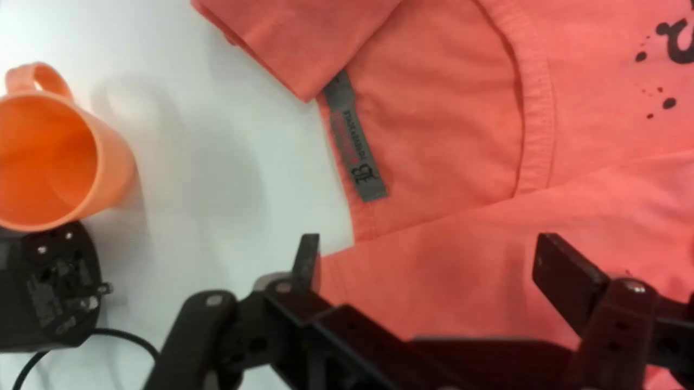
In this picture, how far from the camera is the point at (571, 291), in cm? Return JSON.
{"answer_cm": 13.3}

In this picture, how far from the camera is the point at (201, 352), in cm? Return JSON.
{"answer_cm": 8.9}

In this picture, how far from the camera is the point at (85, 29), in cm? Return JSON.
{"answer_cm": 20.0}

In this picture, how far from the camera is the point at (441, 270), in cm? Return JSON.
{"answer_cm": 18.8}

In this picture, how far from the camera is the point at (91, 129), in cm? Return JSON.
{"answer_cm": 16.6}

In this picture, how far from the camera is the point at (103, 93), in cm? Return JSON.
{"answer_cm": 20.4}

